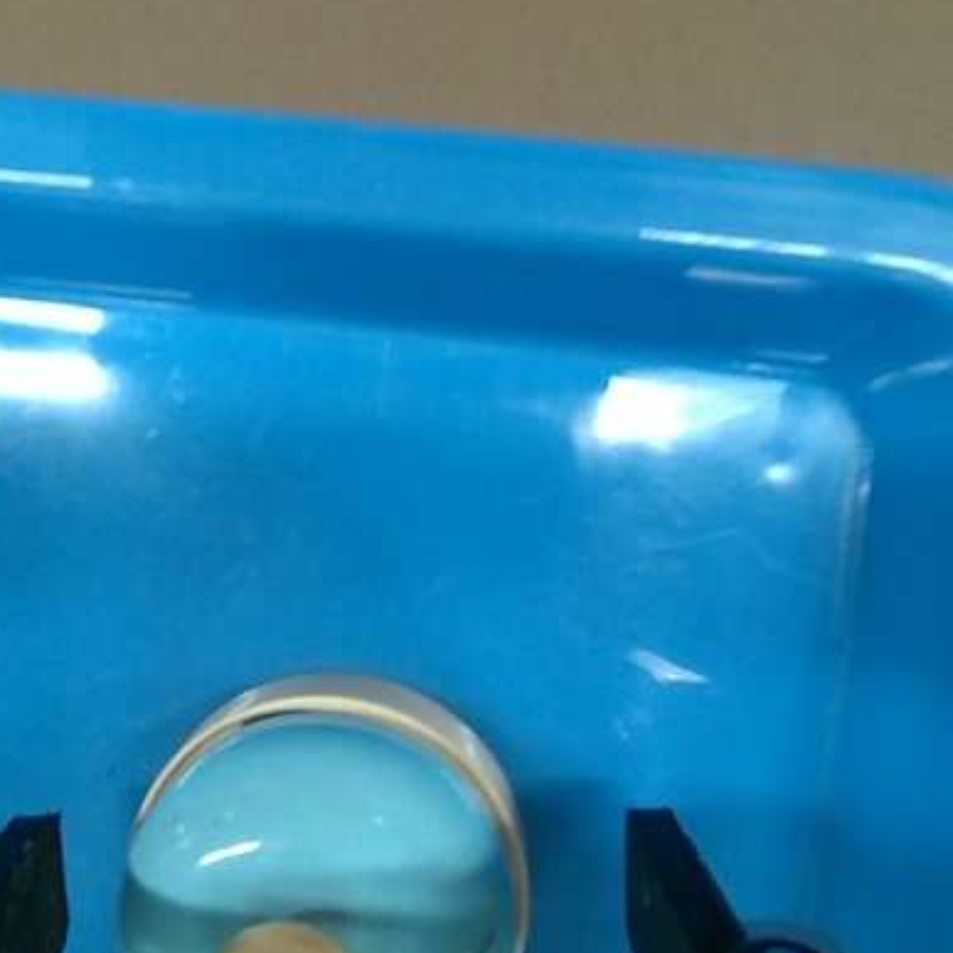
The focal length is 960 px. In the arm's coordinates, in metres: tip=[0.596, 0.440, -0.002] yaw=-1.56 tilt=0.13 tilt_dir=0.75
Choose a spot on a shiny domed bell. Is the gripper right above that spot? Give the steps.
Shiny domed bell: pixel (323, 860)
Where the gripper would land: (344, 828)
Offset right in the picture ≈ 0.003 m
Offset up in the picture ≈ 0.011 m (measured parallel to the ground, though from here the point appears below the landing spot)
Picture right, in the arm's axes = (cos(yaw), sin(yaw)) = (cos(-1.56), sin(-1.56)) = (0.011, -1.000)
Picture up, in the arm's axes = (-sin(yaw), cos(yaw)) = (1.000, 0.011)
Move = offset right · picture right + offset up · picture up = 0.003 · (0.011, -1.000) + 0.011 · (1.000, 0.011) = (0.011, -0.003) m
Goal = tip + move = (0.596, 0.440) + (0.011, -0.003) = (0.607, 0.437) m
Distance to move = √(0.011² + (-0.003)²) = 0.011 m
Lined up (within 0.02 m)? 0.011 < 0.02, so yes
